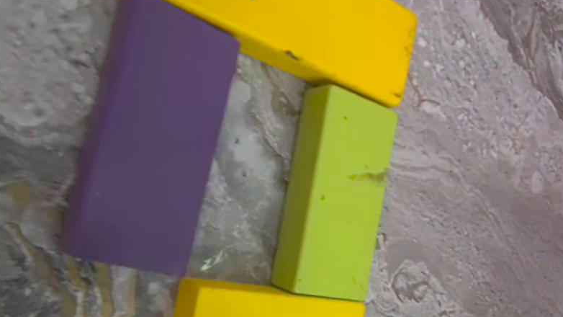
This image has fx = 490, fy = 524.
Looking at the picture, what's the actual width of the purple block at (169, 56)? ~3.0cm
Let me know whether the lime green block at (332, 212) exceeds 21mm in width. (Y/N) Y
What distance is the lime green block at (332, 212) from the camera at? ~15.0cm
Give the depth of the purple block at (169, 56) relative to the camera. ~11.7cm
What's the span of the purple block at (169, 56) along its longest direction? ~5.9cm
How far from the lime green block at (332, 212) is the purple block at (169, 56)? ~6.3cm
